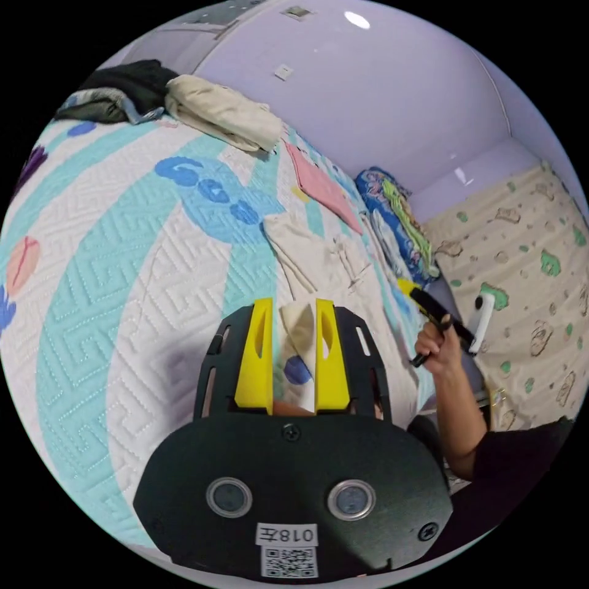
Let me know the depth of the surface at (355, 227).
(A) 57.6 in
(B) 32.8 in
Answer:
(B) 32.8 in
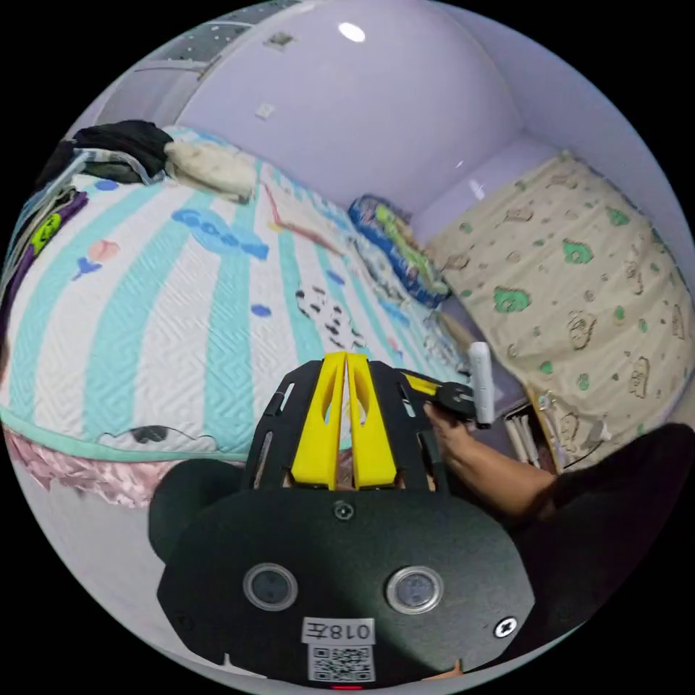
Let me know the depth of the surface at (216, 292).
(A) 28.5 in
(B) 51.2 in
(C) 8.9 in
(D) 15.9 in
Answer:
(D) 15.9 in
